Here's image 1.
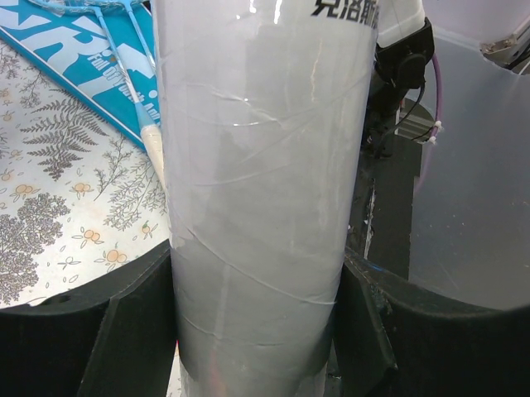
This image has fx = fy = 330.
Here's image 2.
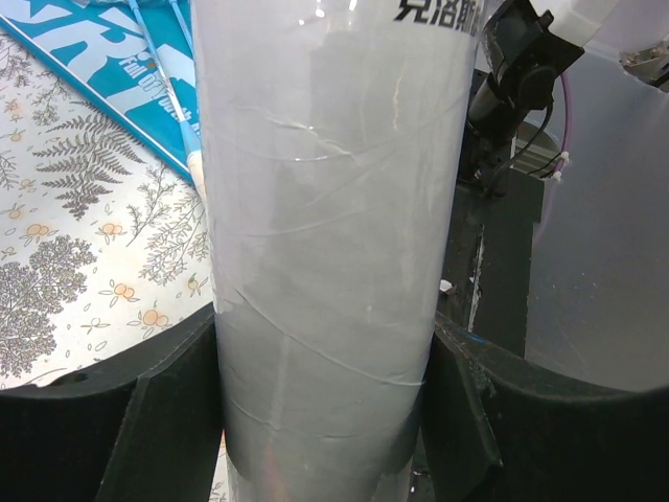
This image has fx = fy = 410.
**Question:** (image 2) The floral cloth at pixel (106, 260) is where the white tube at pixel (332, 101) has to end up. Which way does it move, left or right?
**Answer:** Left

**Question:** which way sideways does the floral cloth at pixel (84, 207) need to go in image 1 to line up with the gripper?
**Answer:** Right

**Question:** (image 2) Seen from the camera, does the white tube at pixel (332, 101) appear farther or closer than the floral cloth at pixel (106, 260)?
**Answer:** Closer

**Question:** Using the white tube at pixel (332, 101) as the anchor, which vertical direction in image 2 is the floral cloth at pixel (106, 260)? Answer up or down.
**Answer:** Down

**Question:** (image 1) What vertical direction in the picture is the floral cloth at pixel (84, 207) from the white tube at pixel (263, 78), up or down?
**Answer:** Down

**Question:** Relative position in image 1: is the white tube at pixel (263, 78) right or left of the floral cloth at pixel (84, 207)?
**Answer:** Right

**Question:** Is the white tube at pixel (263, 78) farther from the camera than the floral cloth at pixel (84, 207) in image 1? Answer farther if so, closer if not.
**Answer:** Closer

